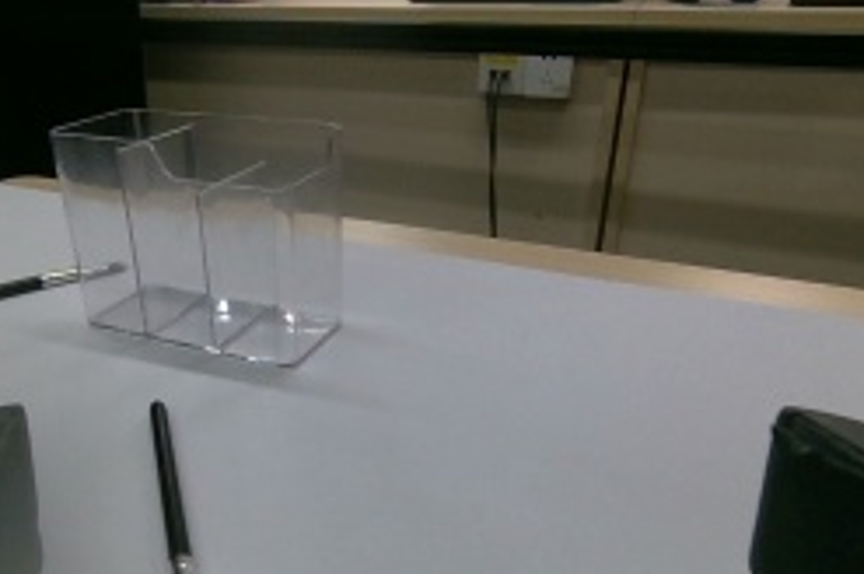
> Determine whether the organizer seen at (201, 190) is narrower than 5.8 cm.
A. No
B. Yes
A.
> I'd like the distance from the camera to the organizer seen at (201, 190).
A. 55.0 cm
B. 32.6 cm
B.
